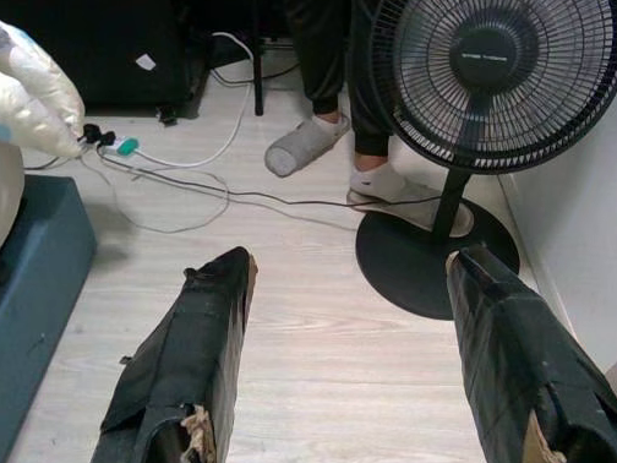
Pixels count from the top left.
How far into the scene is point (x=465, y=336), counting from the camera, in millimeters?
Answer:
about 94 millimeters
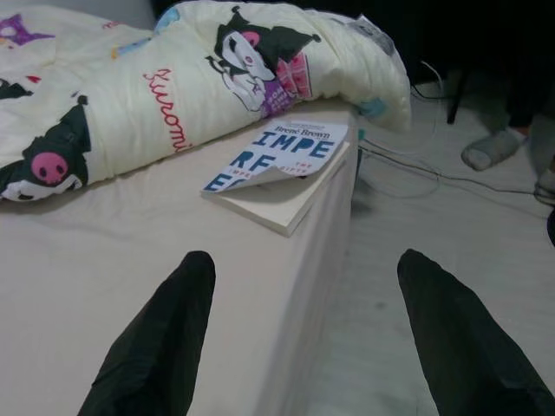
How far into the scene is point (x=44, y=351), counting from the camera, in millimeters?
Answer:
about 369 millimeters
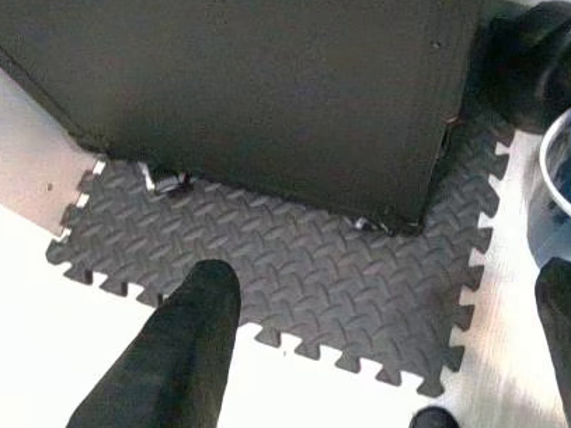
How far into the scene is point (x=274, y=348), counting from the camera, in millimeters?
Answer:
about 741 millimeters
